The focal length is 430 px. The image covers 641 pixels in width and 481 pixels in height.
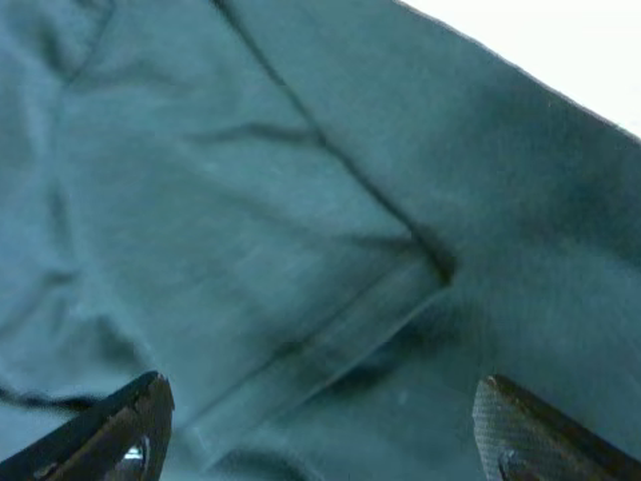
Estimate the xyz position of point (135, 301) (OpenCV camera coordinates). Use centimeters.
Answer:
(-8.8, 2.9, 20.5)

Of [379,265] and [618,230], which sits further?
[379,265]

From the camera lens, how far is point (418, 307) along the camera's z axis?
156mm

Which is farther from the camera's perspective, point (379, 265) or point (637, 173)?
point (379, 265)

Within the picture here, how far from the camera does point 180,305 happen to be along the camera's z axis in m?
0.198

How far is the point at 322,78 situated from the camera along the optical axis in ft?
0.507

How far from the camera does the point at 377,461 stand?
175 mm

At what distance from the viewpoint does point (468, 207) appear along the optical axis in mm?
144

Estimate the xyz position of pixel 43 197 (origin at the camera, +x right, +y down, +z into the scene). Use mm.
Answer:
(-142, -22, 220)

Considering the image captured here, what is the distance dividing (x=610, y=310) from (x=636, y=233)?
2.5 cm

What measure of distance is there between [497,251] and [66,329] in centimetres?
21.7

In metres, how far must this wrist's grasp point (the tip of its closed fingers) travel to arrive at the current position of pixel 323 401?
0.090

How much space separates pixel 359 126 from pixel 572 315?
9.4cm

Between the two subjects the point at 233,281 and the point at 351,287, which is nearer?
the point at 351,287

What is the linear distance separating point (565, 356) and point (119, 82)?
0.673 feet

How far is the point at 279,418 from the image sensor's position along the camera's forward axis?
0.612 ft

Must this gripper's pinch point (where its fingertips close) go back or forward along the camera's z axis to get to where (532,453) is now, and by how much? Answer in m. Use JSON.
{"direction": "back", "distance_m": 0.023}

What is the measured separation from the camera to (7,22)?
0.682 ft

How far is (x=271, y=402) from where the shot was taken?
0.610ft

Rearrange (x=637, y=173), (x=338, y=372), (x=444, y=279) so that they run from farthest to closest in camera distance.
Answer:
(x=338, y=372)
(x=444, y=279)
(x=637, y=173)

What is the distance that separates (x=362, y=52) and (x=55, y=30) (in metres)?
0.149

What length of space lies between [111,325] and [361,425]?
13.2 centimetres

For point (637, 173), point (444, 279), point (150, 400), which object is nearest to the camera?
point (150, 400)

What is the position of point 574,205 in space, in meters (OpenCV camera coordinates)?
(0.078, -0.011, 0.132)

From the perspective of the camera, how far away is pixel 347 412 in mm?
176

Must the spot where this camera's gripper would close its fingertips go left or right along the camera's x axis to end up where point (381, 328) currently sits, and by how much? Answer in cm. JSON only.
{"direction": "right", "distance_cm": 2.3}

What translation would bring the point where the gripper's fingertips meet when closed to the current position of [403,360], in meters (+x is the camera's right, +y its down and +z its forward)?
(0.031, 0.010, 0.067)
